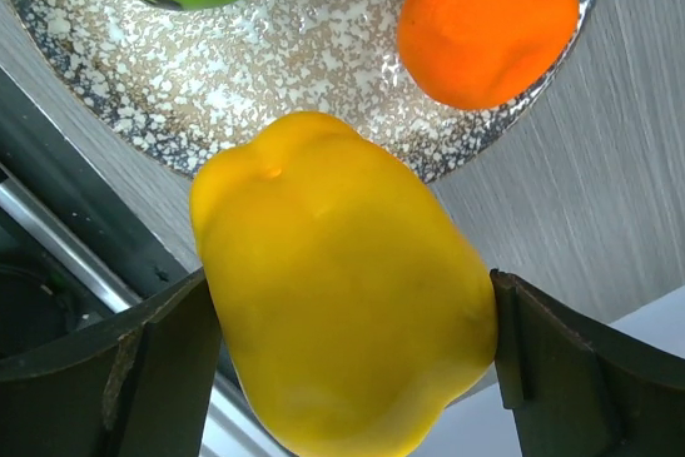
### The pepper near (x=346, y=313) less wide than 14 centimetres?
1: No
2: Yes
2

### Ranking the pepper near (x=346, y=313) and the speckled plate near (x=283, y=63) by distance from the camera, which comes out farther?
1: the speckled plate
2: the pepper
1

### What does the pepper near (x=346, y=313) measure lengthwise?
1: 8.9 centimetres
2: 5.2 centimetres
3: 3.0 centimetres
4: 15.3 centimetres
1

